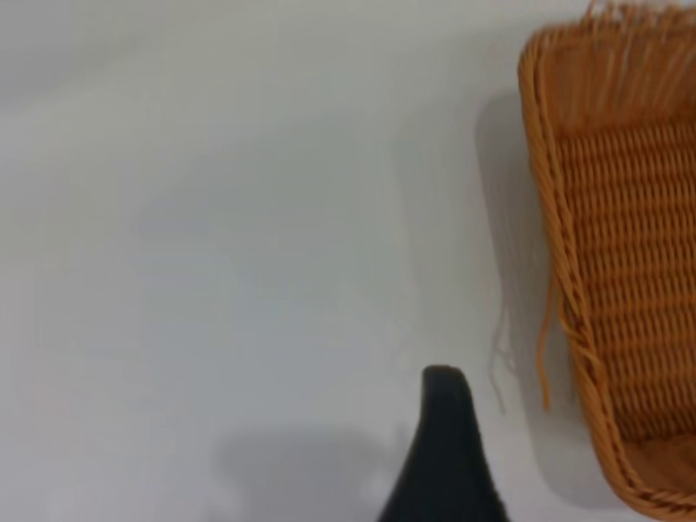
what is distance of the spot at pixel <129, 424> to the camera approximately 44.6 centimetres
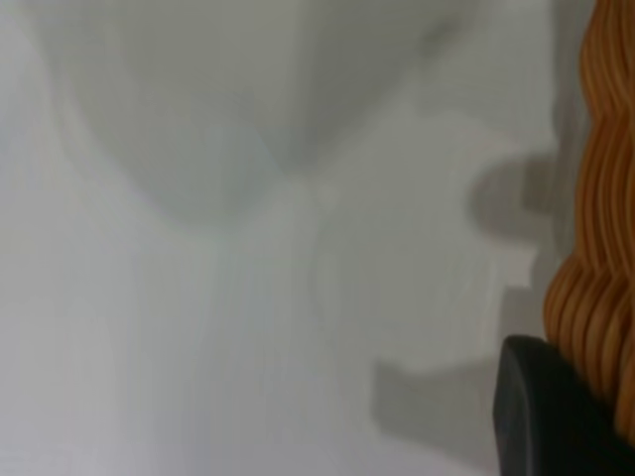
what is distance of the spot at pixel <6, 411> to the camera approximately 28.3 centimetres
